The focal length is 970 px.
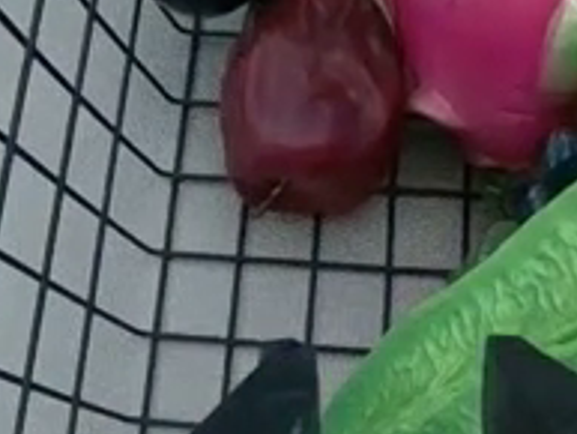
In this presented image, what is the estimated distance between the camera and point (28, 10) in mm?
367

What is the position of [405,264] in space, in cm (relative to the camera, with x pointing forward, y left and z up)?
(33.1, -4.0, -1.7)

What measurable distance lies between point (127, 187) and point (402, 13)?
0.391ft

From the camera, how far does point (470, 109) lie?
287mm

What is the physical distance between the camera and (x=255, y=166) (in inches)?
11.88

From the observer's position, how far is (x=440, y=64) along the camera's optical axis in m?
0.283

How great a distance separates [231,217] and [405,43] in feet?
0.297

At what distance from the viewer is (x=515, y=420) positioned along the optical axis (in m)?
0.089

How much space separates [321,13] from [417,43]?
0.031 metres

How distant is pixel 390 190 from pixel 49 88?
0.131 meters

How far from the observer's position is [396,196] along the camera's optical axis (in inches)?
13.30

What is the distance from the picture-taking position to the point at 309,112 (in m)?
0.293

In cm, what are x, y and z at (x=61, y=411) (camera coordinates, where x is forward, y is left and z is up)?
(31.6, 7.4, -6.4)

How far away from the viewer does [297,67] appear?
29.1cm

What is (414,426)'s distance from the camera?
0.225 metres

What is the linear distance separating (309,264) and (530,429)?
0.249 metres

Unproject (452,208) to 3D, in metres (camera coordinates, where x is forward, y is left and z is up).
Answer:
(0.335, -0.057, 0.003)
